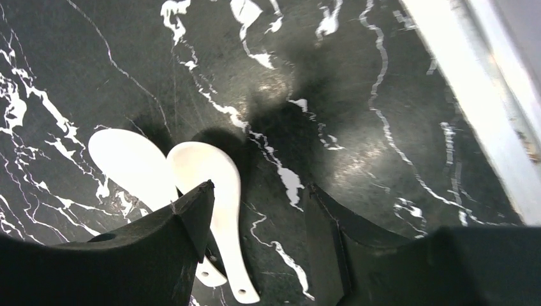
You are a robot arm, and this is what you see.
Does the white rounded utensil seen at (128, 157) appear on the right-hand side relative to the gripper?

no

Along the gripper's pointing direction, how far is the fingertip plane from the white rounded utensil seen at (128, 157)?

Estimated 28 mm.

